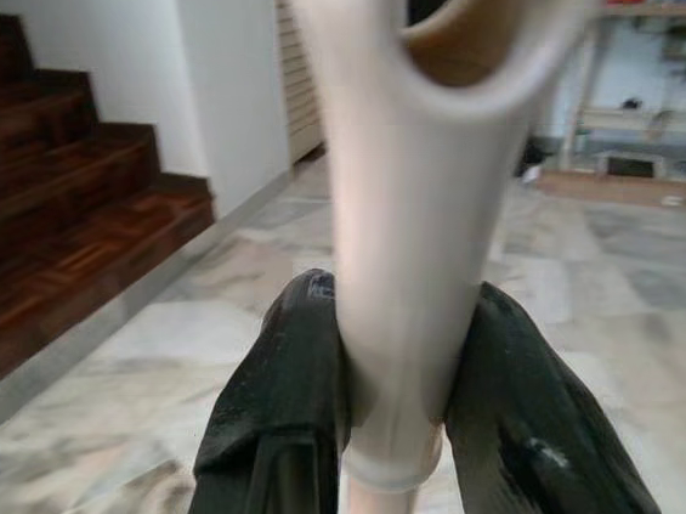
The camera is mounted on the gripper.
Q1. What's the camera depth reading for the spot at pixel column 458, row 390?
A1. 7.8 centimeters

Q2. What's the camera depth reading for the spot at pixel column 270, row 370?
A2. 6.6 centimeters

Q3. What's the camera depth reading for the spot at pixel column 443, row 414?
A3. 9.0 centimeters

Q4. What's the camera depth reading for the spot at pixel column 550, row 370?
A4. 6.5 centimeters

